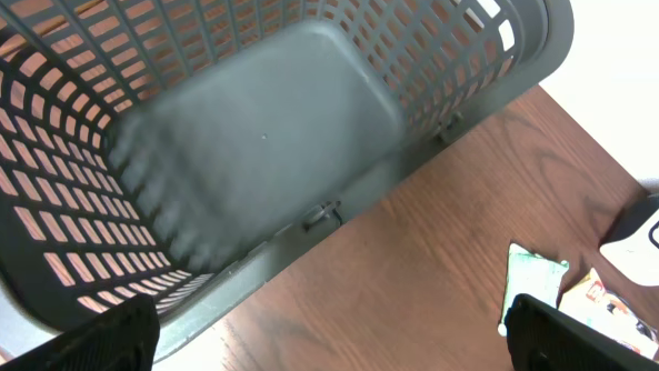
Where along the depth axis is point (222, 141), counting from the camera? About 0.465 metres.
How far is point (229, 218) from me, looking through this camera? About 0.444 metres.
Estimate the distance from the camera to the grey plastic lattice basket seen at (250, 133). About 0.473 metres.
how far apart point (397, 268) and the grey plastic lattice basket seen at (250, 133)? About 0.269 metres.
